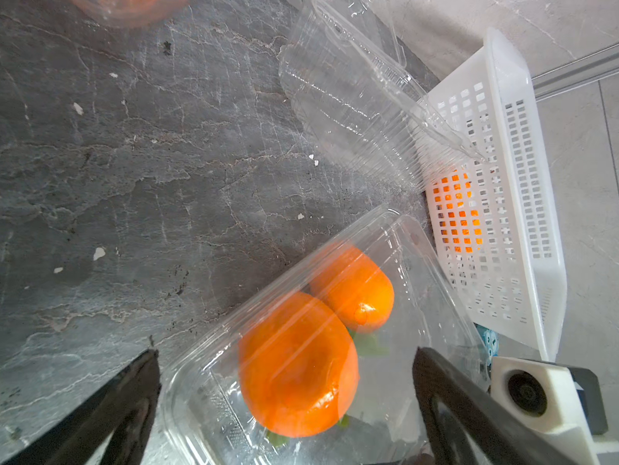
The point at (344, 437) has a depth from the camera of two hundred twenty-nine millimetres.
Between the point at (106, 85) and the point at (467, 36), the one lying at greater depth is the point at (467, 36).
The distance between the lens and the point at (22, 57) is one hundred six millimetres.
Along the camera's viewing axis, the point at (103, 225) is one hundred twenty-four millimetres out.
The vector from the point at (467, 36) to the point at (103, 225) has a length of five hundred twenty-nine millimetres.
The camera sees the point at (43, 82) at a depth of one hundred eleven millimetres.
